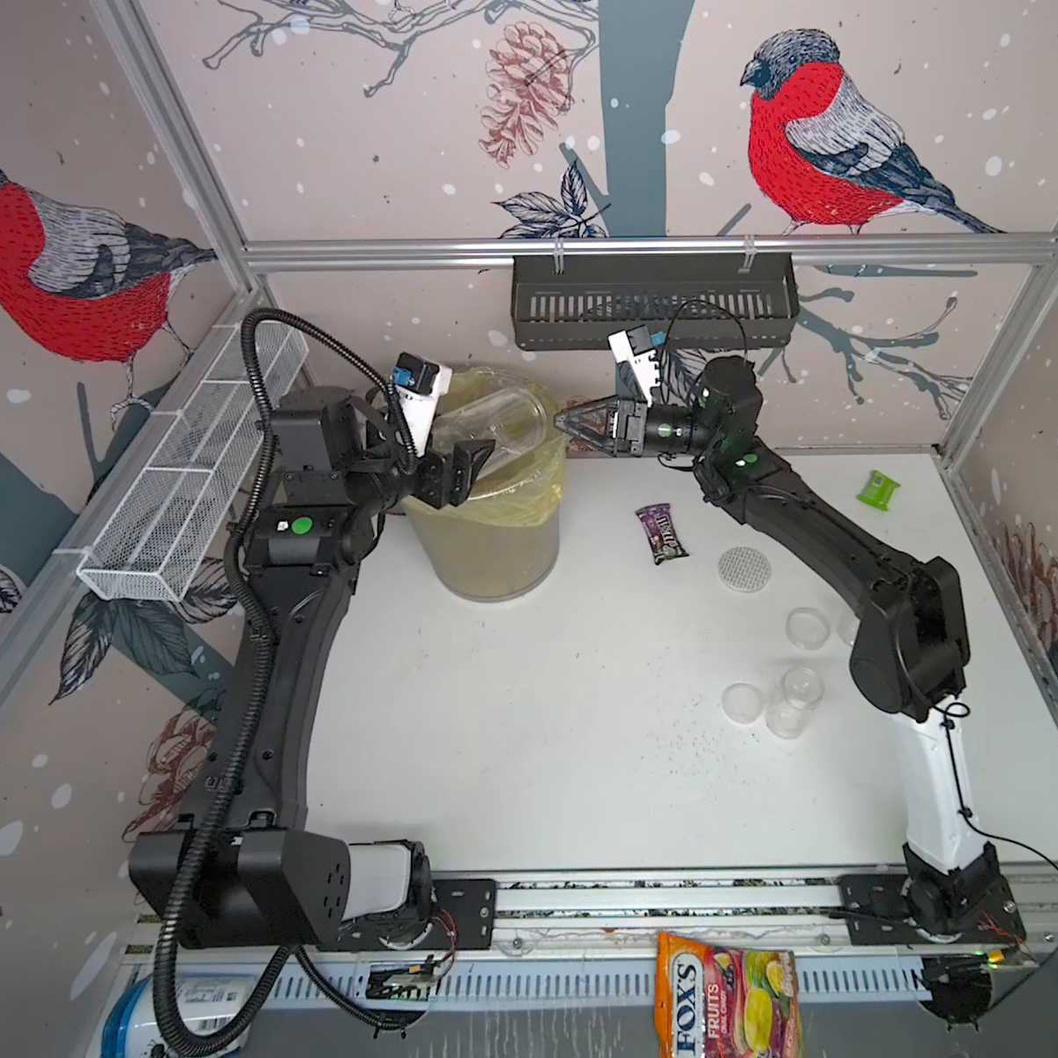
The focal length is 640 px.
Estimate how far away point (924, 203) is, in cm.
92.0
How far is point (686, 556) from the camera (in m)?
1.069
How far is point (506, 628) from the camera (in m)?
1.009
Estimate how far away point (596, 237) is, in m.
0.968
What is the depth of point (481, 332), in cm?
108.8
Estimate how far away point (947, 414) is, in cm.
121.8
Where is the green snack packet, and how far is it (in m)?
(877, 491), 1.158 m
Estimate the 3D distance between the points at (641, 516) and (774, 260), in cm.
46.1
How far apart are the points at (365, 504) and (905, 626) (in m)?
0.475
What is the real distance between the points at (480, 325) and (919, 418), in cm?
83.4
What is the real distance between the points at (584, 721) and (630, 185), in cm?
76.1
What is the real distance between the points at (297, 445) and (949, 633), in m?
0.588
